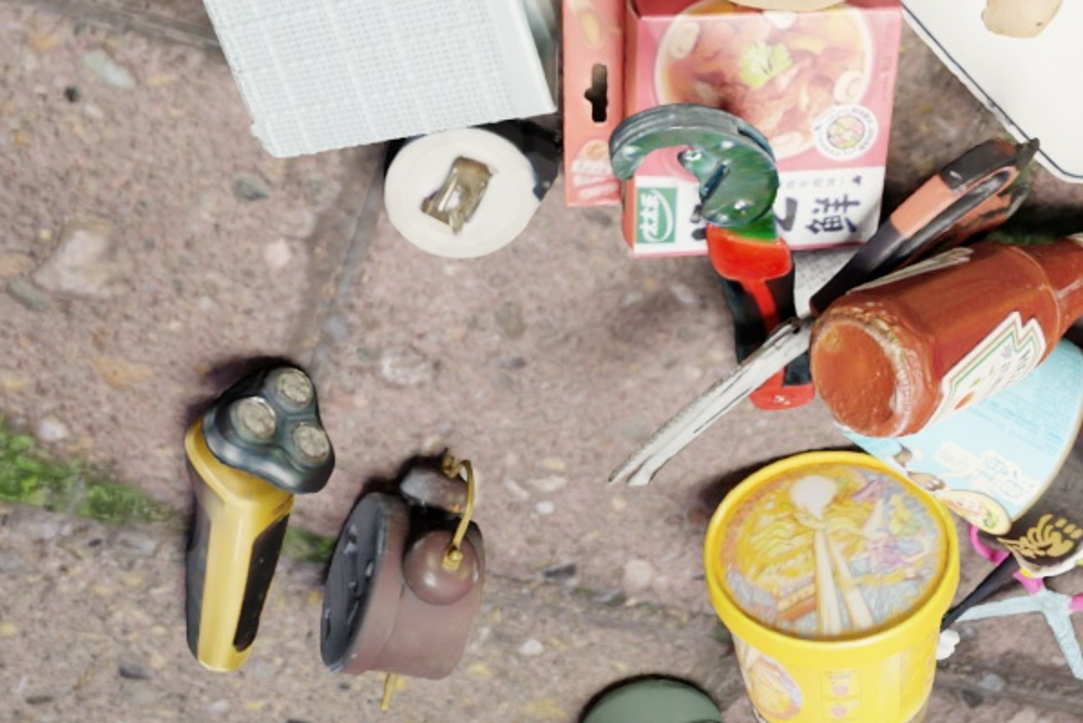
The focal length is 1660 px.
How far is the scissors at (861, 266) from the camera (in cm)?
70.2
